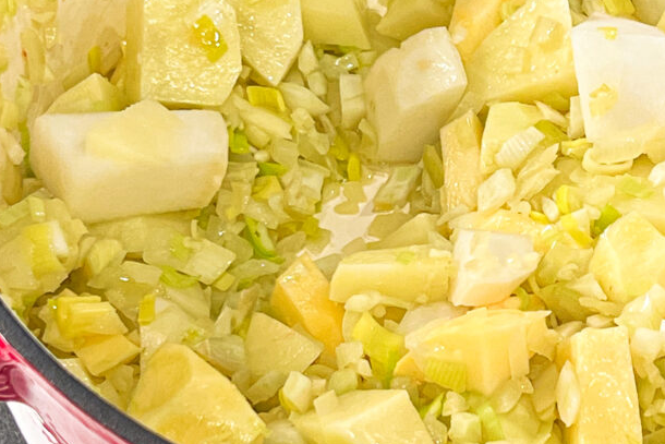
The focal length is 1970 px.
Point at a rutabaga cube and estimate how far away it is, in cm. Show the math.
Pixel: (131, 159)
Endpoints: (31, 162), (227, 157)
Apparent size = sqrt((227 - 31)^2 + (162 - 157)^2) = 196 px
True size ≈ 4.1 cm
Distance from the camera = focal length * true size / apparent size = 1970 * 4.1 / 196 = 41.2 cm
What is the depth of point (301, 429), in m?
0.372
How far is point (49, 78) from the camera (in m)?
0.426
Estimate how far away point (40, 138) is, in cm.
40.5
